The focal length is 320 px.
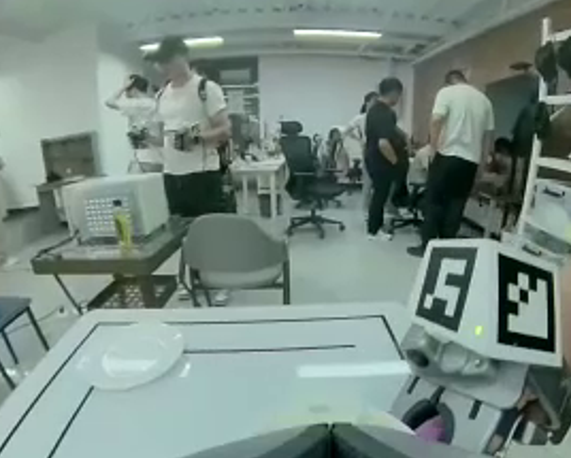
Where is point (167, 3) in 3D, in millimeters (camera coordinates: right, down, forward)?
(-1897, -3536, 4524)

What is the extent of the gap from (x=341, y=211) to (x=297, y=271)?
2190mm

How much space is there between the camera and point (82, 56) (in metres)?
4.536

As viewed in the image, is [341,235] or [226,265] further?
[341,235]

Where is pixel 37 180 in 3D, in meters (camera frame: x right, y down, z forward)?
(-4.284, -0.930, 4.988)

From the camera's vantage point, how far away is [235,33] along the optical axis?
5.432 meters

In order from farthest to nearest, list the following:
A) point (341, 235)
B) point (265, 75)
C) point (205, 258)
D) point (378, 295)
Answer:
point (265, 75), point (341, 235), point (378, 295), point (205, 258)

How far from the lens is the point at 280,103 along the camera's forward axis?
6469 mm

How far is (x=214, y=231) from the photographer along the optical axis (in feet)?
5.221

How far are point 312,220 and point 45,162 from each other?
15.018 feet

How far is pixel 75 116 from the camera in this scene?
187.60 inches

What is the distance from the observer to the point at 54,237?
15.463 feet

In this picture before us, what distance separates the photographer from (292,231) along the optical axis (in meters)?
4.383

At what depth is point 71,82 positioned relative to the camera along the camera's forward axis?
4.626 metres

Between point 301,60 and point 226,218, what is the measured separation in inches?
228.98

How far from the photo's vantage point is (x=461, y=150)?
2516 millimetres

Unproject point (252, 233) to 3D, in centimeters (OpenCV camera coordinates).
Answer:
(-16.4, 2.0, 159.7)

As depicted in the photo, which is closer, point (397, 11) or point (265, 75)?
point (397, 11)

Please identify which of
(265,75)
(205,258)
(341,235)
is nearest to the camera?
(205,258)

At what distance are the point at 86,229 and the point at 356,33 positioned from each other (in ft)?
15.937

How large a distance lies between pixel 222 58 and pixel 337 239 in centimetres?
484.4

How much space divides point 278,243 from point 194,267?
1.531 ft

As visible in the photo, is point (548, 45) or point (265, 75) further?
point (265, 75)
